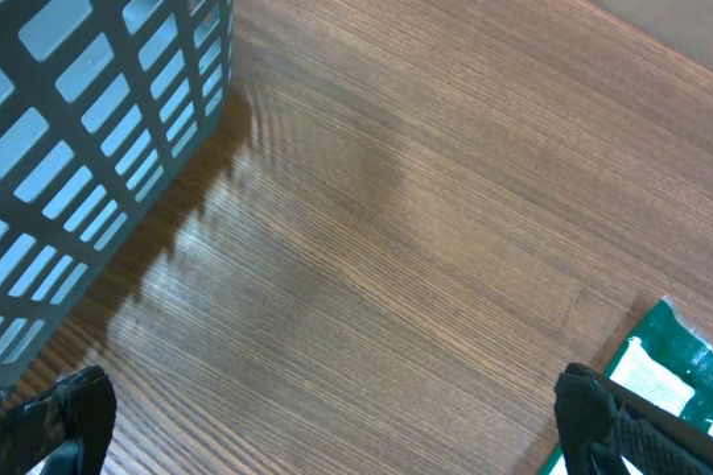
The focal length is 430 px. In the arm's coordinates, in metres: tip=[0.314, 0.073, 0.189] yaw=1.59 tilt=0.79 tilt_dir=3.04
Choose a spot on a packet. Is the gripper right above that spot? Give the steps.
Packet: at (692, 384)
Where the gripper would land: (301, 385)
Error right in the image ≈ 0.285 m
Error up in the image ≈ 0.003 m
Image right, in the arm's axes = (cos(yaw), sin(yaw)) = (cos(1.59), sin(1.59)) = (-0.019, 1.000)
Image up, in the arm's axes = (-sin(yaw), cos(yaw)) = (-1.000, -0.019)
Move = error right · image right + error up · image up = 0.285 · (-0.019, 1.000) + 0.003 · (-1.000, -0.019) = (-0.008, 0.285) m
New position = tip + move = (0.314, 0.073) + (-0.008, 0.285) = (0.306, 0.358) m
Length of the move = √((-0.008)² + 0.285²) = 0.285 m
Lined up (within 0.02 m)? 0.285 ≥ 0.02, so no
